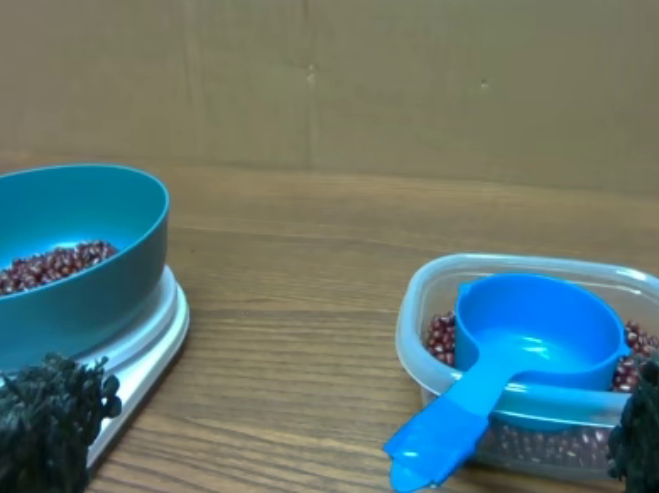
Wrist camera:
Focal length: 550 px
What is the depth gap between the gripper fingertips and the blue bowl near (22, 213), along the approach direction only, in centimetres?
Roughly 27.4 centimetres

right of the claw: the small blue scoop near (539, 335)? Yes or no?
Yes

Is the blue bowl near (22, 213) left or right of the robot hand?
Left

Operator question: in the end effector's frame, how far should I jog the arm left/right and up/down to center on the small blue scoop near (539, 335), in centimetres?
Right: 10.1 centimetres, down: 14.5 centimetres

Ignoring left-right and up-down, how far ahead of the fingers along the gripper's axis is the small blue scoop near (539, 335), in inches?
Roughly 7.4 inches

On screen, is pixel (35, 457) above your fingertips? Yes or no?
No

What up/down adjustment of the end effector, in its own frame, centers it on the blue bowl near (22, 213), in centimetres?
Down: 10.9 centimetres

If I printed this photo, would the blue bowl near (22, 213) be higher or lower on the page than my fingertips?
Higher

